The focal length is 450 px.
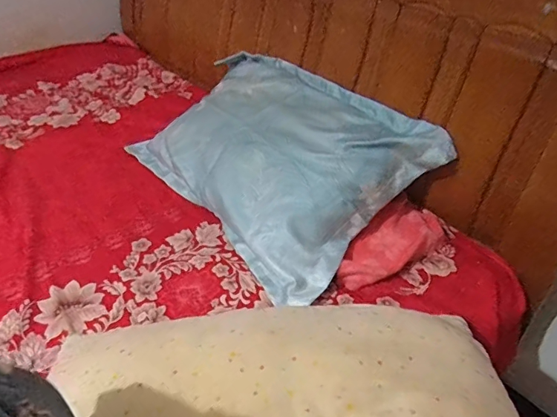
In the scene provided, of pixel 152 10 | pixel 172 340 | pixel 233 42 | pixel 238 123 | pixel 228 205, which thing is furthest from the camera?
pixel 152 10

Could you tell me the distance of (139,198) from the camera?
1.090m

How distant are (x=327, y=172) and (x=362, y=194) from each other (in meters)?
0.081

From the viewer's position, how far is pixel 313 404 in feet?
1.744

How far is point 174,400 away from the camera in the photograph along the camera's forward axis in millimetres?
539

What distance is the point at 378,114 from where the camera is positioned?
98.3 cm

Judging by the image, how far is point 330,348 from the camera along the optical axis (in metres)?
0.593

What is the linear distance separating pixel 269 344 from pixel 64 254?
55.4 cm

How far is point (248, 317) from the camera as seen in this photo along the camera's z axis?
664 mm

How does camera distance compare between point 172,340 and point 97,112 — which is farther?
point 97,112

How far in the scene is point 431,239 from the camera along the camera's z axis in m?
0.953

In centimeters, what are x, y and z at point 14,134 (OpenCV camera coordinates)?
(-76.0, -21.3, 128.9)

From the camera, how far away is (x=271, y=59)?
1187 mm

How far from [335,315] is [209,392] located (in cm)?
21.6

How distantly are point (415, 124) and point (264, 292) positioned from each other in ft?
1.549

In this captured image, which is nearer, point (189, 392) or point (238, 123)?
point (189, 392)

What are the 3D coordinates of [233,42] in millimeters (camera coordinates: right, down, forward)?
(-134, -494, 1333)

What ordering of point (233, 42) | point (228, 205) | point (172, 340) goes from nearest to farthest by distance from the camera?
point (172, 340)
point (228, 205)
point (233, 42)

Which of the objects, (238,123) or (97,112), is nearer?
(238,123)

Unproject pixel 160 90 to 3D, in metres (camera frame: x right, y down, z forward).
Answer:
(-0.407, -0.407, 1.538)

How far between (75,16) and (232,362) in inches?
68.09

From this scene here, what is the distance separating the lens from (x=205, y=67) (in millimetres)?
1436

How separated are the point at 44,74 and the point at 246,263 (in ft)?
3.721
